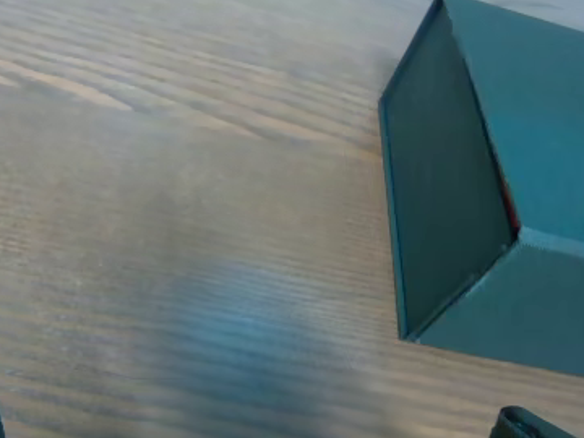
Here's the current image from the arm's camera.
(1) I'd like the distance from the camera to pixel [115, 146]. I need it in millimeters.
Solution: About 274 mm.
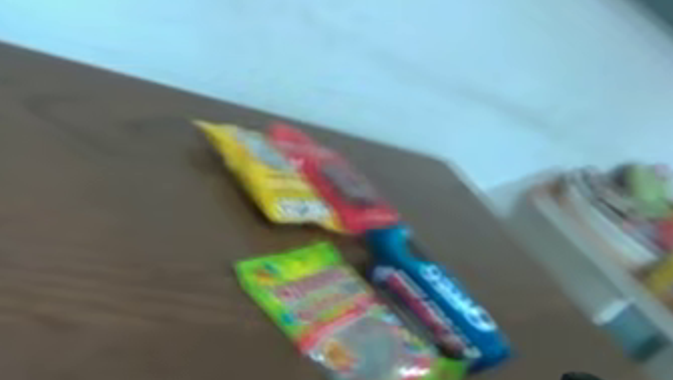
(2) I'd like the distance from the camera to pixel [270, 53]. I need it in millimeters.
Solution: About 836 mm.
